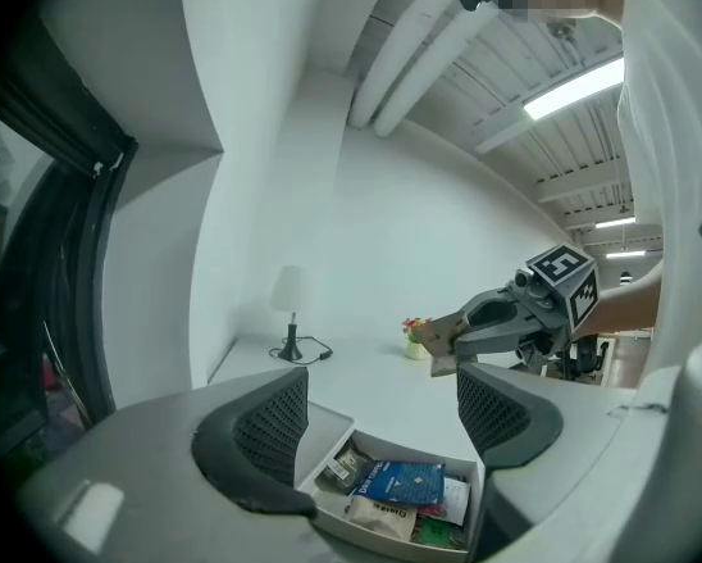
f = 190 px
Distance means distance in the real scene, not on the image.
Straight-line distance, the point at (229, 287) to the point at (479, 376): thirty-three inches.
The point at (463, 148) is at a depth of sixty inches.
The camera is separated from the point at (229, 287) by twenty-eight inches.
Relative to the camera, the point at (305, 266) sits at a depth of forty-two inches.
Looking through the camera, the point at (427, 221) is about sixty inches away.
The point at (427, 221) and the point at (523, 210) are seventy-five inches apart.
The distance from the camera to the point at (523, 210) is seventy-nine inches.
